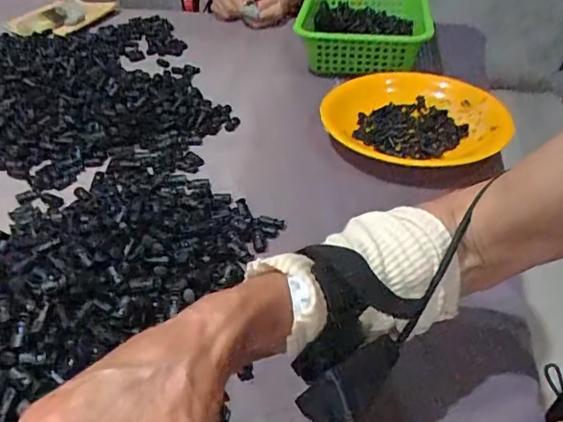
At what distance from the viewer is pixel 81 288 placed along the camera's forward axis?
16.63 inches

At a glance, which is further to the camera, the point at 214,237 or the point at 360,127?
the point at 360,127

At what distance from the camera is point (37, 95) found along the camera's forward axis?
2.405ft

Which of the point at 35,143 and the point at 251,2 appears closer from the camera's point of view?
the point at 35,143

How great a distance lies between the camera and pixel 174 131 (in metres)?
0.703

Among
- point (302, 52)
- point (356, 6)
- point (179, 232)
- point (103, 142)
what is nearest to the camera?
point (179, 232)

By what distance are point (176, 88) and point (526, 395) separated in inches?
24.30

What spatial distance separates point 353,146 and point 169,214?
0.271 m

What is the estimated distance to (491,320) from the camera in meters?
0.448

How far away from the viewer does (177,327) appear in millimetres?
212

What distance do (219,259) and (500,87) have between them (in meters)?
1.505

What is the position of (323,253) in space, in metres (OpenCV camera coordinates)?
(0.024, 0.024, 0.280)

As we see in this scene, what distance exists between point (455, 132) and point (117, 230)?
46.8 cm

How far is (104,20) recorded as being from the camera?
3.397 feet

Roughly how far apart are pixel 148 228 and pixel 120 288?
83mm

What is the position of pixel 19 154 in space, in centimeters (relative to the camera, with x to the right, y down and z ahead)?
(-34.7, -7.4, 66.5)

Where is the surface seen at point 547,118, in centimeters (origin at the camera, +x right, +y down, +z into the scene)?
(93.7, -32.5, 176.9)

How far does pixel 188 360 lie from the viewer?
0.198m

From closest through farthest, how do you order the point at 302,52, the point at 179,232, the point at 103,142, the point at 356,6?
the point at 179,232
the point at 103,142
the point at 302,52
the point at 356,6

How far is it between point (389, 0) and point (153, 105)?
0.559 metres

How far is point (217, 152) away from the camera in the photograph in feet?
2.232

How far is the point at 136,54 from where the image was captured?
0.950m

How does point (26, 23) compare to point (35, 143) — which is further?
point (26, 23)
